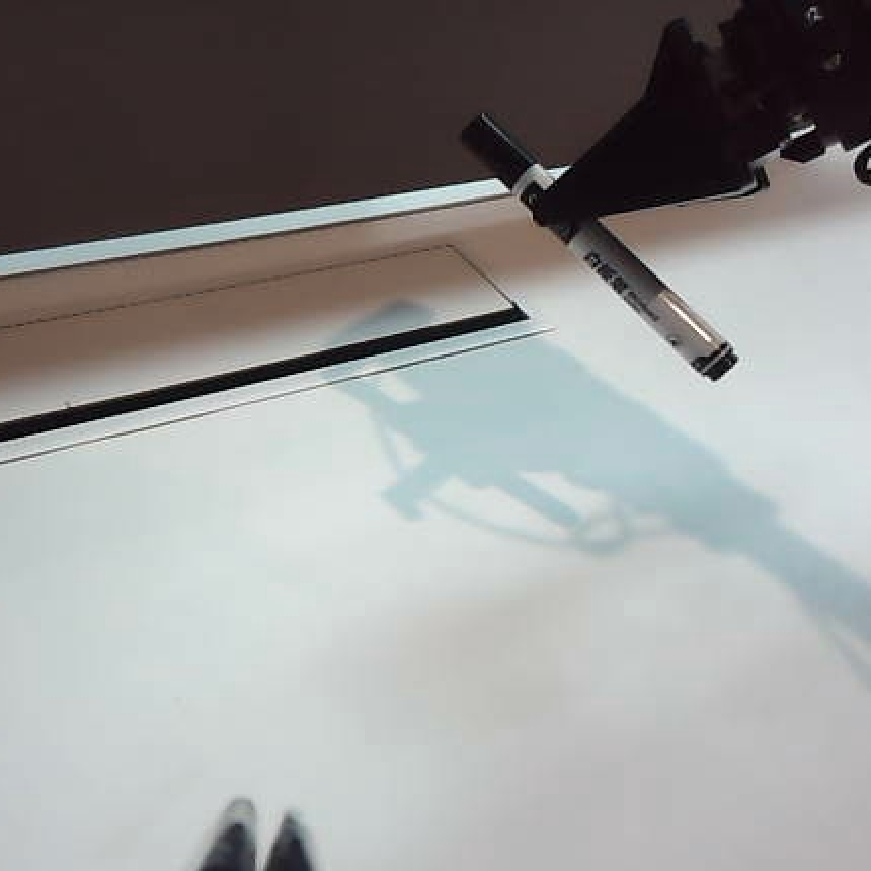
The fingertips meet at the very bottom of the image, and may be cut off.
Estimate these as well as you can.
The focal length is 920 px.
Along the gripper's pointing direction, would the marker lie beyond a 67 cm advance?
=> no
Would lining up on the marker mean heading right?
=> yes
